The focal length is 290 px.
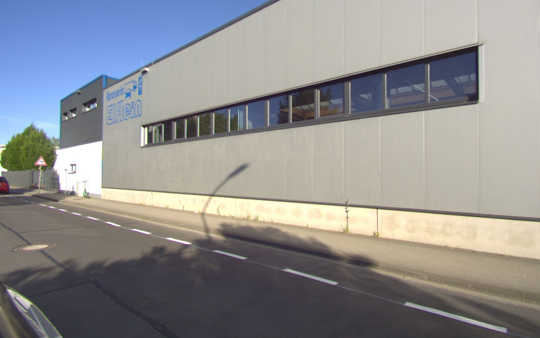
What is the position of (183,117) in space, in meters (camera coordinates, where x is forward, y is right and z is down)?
(13.10, -3.92, -2.27)

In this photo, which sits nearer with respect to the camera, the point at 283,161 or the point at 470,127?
the point at 470,127

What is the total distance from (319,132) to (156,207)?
9.73 meters

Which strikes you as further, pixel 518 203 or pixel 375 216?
pixel 375 216

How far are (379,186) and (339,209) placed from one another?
127cm

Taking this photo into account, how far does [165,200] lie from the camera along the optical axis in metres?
13.9

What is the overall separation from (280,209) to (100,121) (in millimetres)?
16437

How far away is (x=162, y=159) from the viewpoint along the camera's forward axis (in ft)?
46.4

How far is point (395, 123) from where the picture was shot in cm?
712

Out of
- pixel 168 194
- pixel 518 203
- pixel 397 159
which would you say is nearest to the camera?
pixel 518 203

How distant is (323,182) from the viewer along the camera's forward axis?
837 centimetres

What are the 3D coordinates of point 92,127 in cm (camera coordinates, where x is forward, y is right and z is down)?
(2073, -1286, -289)

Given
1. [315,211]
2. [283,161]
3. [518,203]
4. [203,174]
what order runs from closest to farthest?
1. [518,203]
2. [315,211]
3. [283,161]
4. [203,174]

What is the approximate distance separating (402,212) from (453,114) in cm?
237

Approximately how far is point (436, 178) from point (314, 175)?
10.2 feet

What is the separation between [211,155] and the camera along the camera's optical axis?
38.2 feet

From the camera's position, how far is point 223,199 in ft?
36.7

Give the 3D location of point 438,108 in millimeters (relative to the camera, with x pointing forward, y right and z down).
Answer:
(6535, 3730, -1312)

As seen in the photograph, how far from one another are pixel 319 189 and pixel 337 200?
0.63 m

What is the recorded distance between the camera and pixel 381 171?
7.31m

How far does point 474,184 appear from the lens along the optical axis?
6091mm

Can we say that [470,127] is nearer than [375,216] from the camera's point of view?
Yes

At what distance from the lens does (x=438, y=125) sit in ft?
21.4
